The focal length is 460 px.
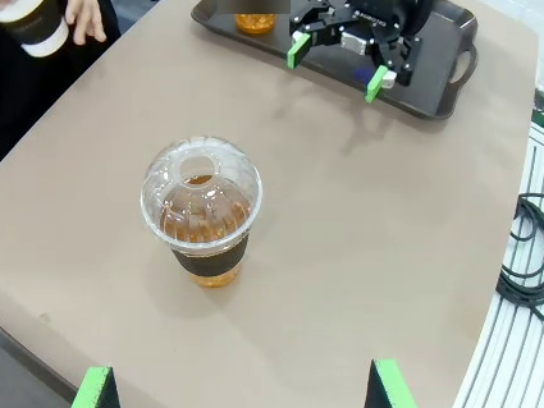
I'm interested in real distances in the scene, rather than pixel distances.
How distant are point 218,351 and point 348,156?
10.77 inches

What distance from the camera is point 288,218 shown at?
19.87 inches

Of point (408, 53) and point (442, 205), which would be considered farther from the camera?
point (442, 205)

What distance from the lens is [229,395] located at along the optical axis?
40.9 cm

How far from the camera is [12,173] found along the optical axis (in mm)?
508

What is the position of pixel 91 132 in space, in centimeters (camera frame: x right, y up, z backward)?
(-22.3, 9.2, -54.5)

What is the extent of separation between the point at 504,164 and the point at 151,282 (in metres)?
0.47

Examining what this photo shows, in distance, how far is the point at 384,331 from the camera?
0.45 metres

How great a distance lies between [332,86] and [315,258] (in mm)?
249

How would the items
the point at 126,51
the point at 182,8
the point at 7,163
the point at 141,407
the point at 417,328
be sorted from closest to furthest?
the point at 141,407 → the point at 417,328 → the point at 7,163 → the point at 126,51 → the point at 182,8

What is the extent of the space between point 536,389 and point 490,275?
0.801ft

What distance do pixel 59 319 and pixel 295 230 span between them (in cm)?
26.6

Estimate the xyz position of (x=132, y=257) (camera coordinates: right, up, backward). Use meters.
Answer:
(-0.146, -0.056, -0.469)

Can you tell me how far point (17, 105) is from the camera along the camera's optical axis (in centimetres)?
60.6

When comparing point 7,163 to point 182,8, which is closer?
point 7,163

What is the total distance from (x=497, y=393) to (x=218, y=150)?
1.708 feet

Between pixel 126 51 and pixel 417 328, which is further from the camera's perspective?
pixel 126 51

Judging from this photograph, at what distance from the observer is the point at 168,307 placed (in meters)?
0.45

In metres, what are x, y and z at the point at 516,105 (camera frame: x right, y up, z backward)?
(0.371, 0.150, -0.625)

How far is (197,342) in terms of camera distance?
1.417ft

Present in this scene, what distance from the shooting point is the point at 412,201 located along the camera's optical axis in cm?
52.9

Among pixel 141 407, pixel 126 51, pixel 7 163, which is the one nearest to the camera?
pixel 141 407

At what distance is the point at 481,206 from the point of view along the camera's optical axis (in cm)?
53.3
